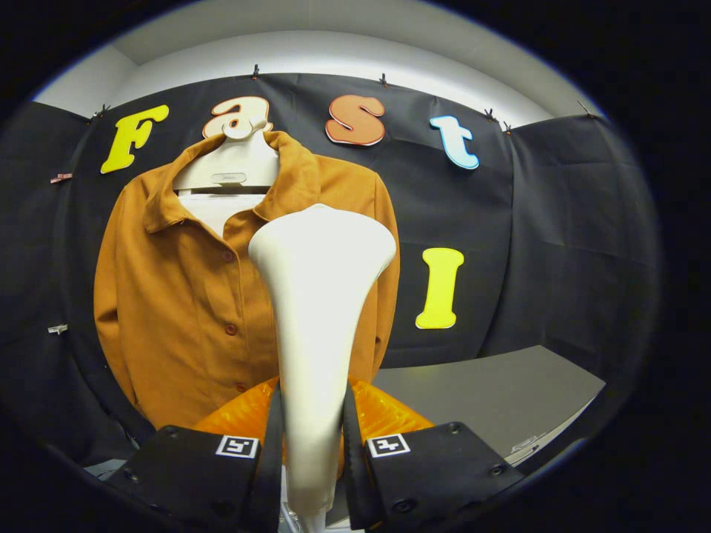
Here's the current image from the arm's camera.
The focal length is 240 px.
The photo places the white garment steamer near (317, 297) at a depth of 11.6 centimetres.
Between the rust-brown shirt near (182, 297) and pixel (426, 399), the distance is 39.8 centimetres.
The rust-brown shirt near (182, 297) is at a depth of 23.9 centimetres.
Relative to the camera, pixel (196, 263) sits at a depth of 24.0 centimetres.
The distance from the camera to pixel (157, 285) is 22.8 centimetres.
